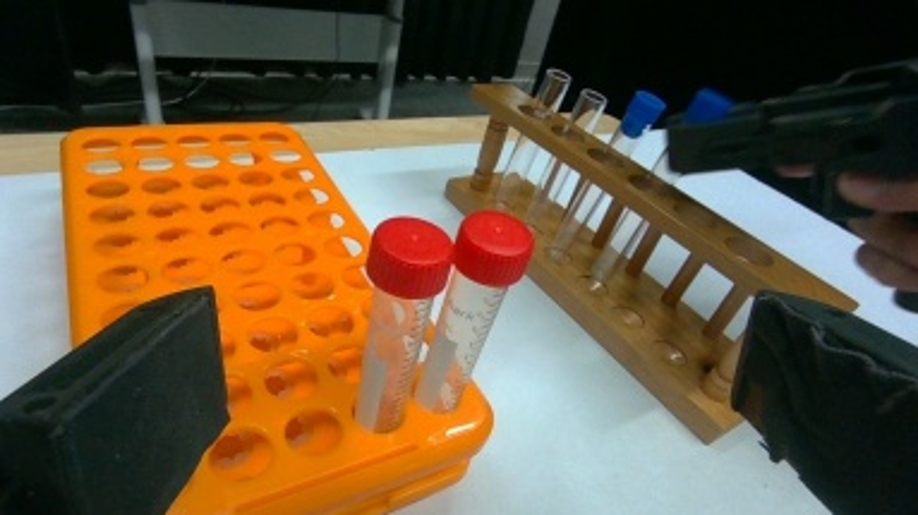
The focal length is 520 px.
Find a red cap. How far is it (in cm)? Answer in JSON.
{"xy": [408, 245], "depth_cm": 12.6}
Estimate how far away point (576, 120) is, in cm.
30.4
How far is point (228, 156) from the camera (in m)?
0.285
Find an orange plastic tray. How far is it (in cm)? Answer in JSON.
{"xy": [204, 204], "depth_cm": 24.8}
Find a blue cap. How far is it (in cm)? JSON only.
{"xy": [645, 106], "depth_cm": 26.1}
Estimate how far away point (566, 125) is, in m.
0.309
